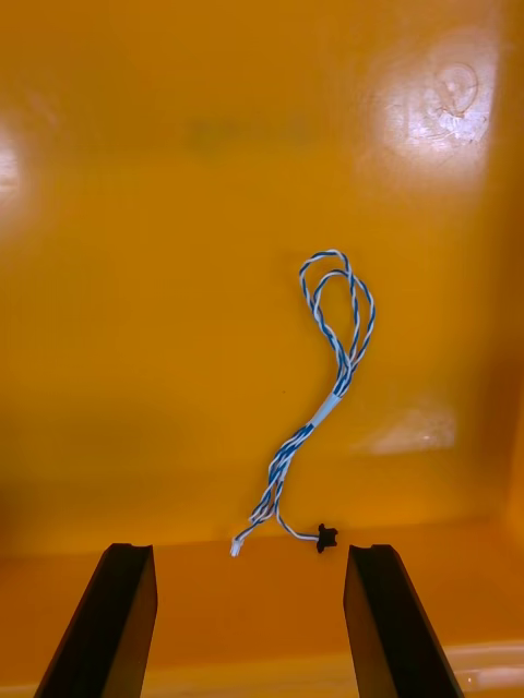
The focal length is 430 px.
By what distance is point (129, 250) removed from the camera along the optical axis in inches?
7.13

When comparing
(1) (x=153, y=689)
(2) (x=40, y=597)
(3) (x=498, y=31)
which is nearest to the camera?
(3) (x=498, y=31)

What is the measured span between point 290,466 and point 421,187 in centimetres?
14.4

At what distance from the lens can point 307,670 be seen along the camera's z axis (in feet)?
0.598

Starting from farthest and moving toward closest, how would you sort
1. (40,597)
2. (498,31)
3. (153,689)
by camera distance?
(40,597), (153,689), (498,31)

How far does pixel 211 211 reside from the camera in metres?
0.177

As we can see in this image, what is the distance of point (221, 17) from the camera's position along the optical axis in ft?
0.506

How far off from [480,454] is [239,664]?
0.508 feet

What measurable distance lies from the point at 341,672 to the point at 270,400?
0.395 feet

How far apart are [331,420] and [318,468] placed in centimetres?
2.9

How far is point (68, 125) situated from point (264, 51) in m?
0.080

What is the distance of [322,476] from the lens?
225 millimetres

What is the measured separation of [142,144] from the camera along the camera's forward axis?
0.168 m

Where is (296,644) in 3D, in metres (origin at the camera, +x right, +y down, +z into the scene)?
(0.019, 0.129, 0.186)

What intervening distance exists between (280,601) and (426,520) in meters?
0.093

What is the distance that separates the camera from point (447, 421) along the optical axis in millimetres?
217

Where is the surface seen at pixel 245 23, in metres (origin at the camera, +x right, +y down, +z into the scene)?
(-0.003, -0.119, 0.155)

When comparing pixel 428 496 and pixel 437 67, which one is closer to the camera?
pixel 437 67

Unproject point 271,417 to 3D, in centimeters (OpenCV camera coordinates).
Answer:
(0.9, 3.4, 21.2)

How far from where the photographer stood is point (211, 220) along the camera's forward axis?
0.178m

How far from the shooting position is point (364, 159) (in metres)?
0.173

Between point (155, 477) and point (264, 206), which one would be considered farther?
point (155, 477)

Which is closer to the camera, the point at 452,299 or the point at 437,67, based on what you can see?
the point at 437,67
